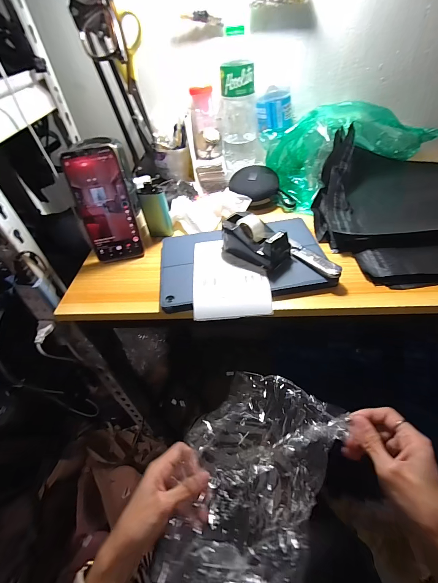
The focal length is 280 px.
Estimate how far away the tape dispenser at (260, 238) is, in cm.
40.1
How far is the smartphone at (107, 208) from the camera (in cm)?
41.9
